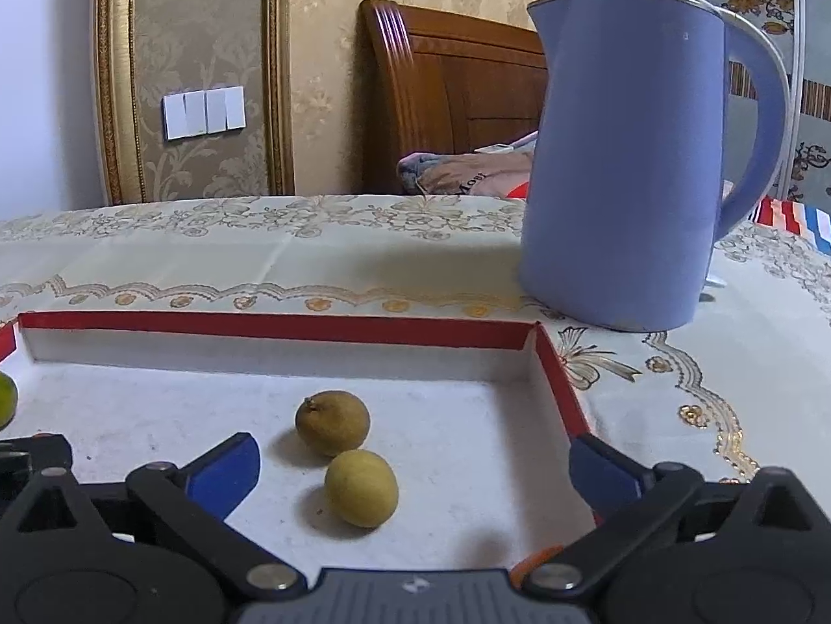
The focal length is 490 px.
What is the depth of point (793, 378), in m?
0.252
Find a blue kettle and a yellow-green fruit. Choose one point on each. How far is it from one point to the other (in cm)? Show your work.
Blue kettle: at (628, 214), depth ≈ 28.4 cm
Yellow-green fruit: at (361, 483), depth ≈ 16.2 cm
Difference across the image ≈ 19.9 cm
Depth difference = 28.4 - 16.2 = 12.2 cm
Distance = √(difference across the image² + depth difference²) = √(19.9² + 12.2²) = 23.3 cm
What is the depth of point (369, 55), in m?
1.108
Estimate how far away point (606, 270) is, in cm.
30.1
